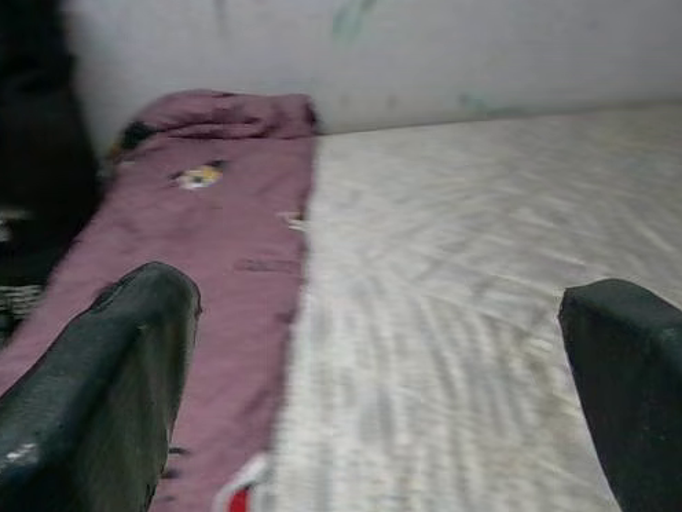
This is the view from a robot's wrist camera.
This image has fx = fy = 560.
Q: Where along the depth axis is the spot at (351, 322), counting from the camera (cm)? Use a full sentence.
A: In this image, the depth of the spot at (351, 322) is roughly 78.1 centimetres.
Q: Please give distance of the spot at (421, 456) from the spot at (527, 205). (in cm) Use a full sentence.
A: As the crow flies, the spot at (421, 456) to the spot at (527, 205) is 60.1 centimetres.
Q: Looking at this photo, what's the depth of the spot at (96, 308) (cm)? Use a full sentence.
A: From where the picture was taken, the spot at (96, 308) is about 7.7 centimetres away.
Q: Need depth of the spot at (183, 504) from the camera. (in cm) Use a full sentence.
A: Relative to the camera, the spot at (183, 504) sits at a depth of 51.3 centimetres.
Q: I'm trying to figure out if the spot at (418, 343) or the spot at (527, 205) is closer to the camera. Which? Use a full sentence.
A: The nearer to the camera, of the spot at (418, 343) and the spot at (527, 205), is the spot at (418, 343).
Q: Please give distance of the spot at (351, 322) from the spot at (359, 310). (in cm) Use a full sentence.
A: The segment joining the spot at (351, 322) and the spot at (359, 310) has a length of 3.1 centimetres.
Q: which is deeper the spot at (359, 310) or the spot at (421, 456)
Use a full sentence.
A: In this photo, of the spot at (359, 310) and the spot at (421, 456), the more distant one is the spot at (359, 310).
